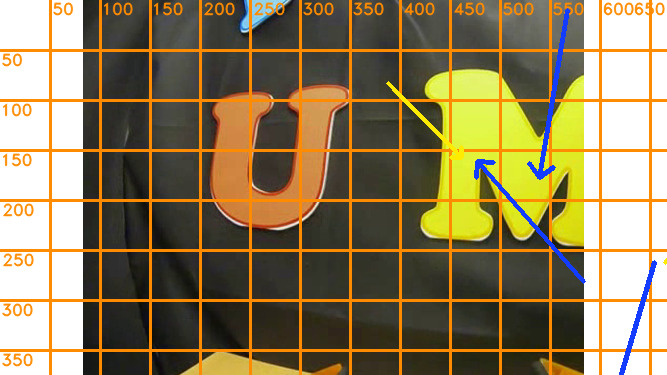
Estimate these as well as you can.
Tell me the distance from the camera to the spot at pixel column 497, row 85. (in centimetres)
It's 40.9 centimetres away.
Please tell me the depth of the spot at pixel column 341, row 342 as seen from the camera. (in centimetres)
About 54.1 centimetres from the camera.
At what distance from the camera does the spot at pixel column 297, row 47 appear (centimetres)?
It's 56.1 centimetres away.
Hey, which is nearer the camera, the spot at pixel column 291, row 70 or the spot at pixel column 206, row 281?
I'd say the spot at pixel column 291, row 70.
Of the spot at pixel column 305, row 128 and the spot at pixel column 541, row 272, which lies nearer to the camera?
The spot at pixel column 541, row 272 is closer to the camera.
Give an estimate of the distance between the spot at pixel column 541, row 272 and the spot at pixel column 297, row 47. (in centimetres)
I get 58.2 centimetres.
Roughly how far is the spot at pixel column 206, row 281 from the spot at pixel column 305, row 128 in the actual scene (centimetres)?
Around 42.6 centimetres.
